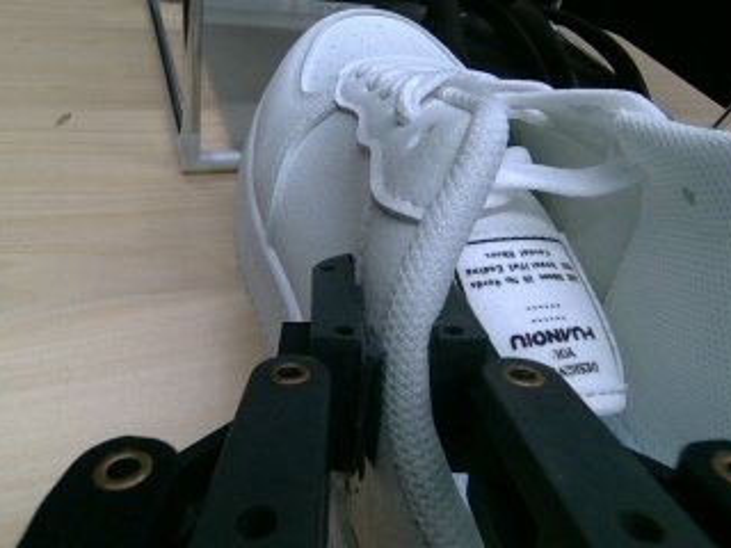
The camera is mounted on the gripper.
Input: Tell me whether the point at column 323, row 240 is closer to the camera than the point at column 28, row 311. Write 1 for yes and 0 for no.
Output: 1
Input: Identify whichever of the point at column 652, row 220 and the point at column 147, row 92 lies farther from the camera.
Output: point at column 147, row 92
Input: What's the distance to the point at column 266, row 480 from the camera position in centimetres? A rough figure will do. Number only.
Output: 5
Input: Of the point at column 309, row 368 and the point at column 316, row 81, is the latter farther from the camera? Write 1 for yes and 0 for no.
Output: 1
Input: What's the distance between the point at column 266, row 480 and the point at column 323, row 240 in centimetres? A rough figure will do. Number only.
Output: 8
